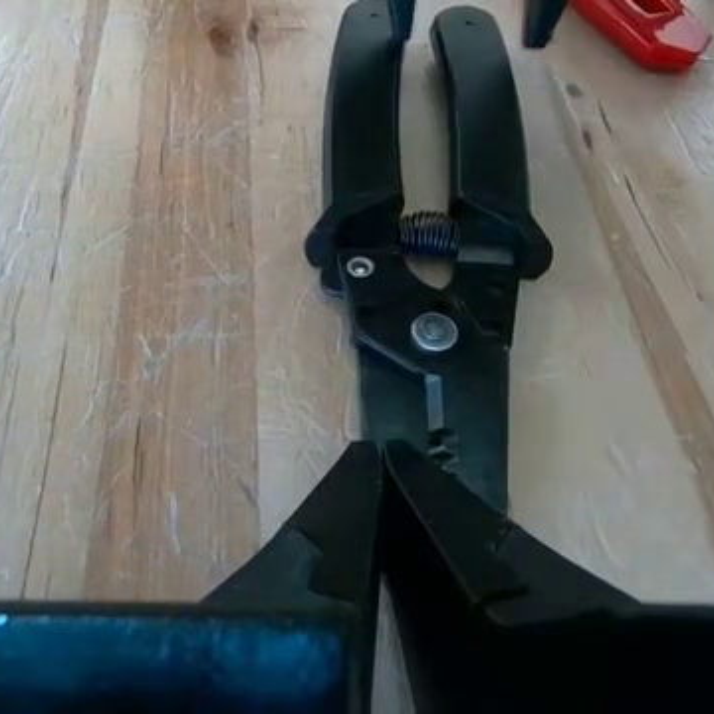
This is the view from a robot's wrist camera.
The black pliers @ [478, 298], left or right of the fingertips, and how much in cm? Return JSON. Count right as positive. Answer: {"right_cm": 2.3}
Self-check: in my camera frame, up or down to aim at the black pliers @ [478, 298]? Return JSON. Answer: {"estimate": "up"}
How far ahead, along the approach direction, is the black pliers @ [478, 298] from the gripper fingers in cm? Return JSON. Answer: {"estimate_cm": 4.2}
